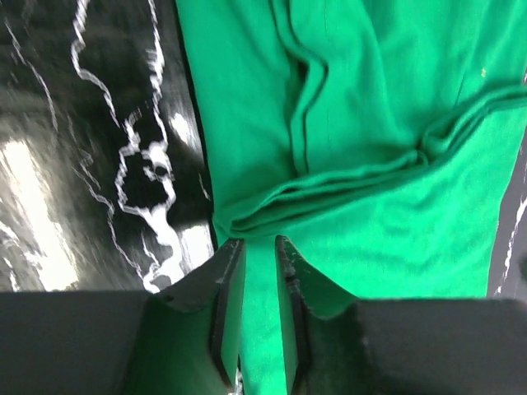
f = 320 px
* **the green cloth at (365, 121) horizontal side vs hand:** right
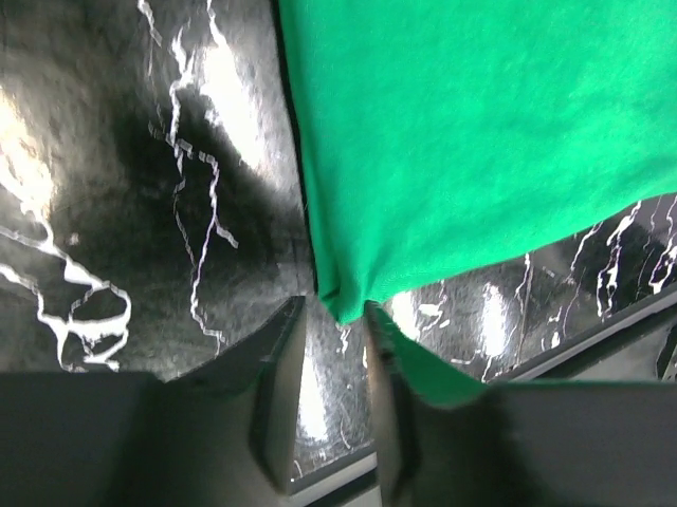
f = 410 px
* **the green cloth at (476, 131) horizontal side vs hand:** right
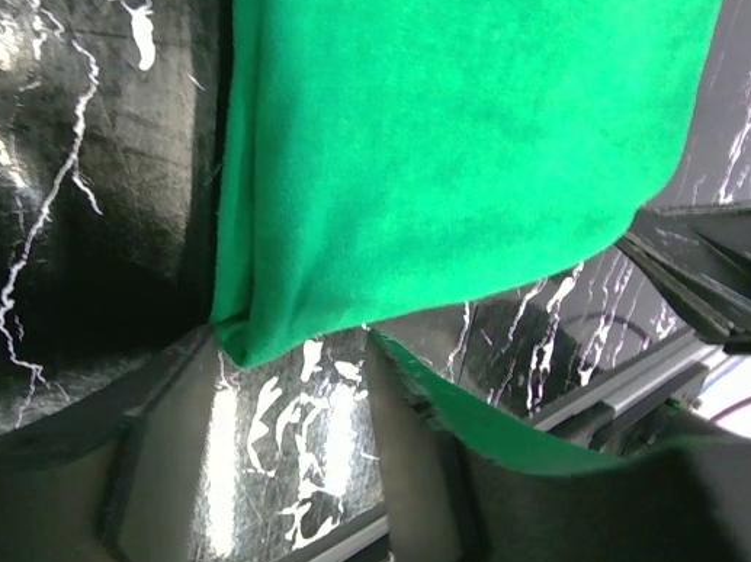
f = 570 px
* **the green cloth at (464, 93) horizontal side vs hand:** right
